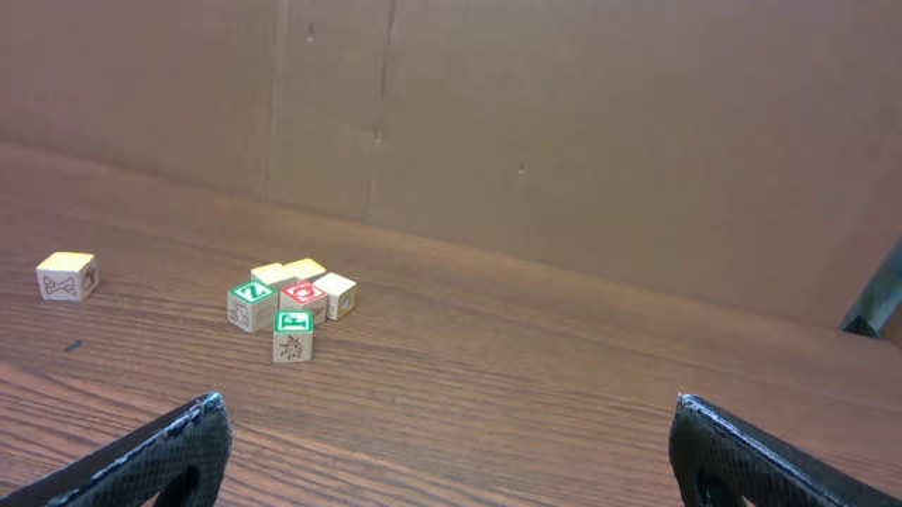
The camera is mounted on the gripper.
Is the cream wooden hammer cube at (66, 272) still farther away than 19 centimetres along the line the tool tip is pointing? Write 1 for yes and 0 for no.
1
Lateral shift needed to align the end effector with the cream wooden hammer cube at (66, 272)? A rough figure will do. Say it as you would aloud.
Left by thirty-two centimetres
